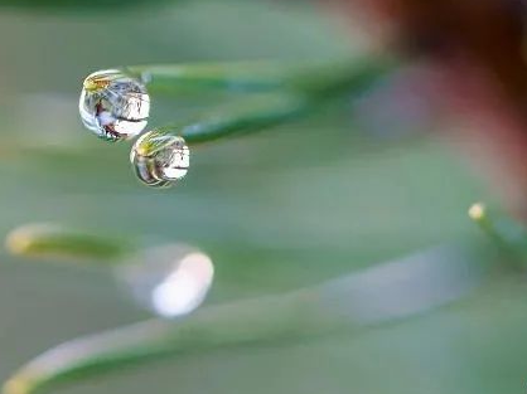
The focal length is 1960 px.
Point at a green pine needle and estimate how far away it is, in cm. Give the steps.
Location: (259, 320)
Opposite edges: (3, 385), (479, 270)
Apparent size = √((479 − 3)² + (385 − 270)²) = 490 px
True size ≈ 2.5 cm
Depth = focal length × true size / apparent size = 1960 × 2.5 / 490 = 10.0 cm
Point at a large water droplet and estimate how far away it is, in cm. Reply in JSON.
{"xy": [167, 278], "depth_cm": 11.0}
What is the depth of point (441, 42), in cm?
10.0
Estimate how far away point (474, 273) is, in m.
0.105
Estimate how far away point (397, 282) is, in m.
0.105
